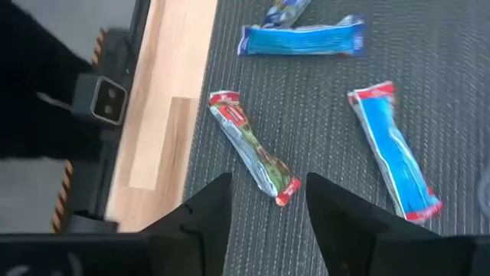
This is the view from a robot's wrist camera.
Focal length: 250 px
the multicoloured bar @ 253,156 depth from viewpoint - 250 millimeters
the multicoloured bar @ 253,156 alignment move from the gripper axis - 4 millimeters left; 48 millimeters down
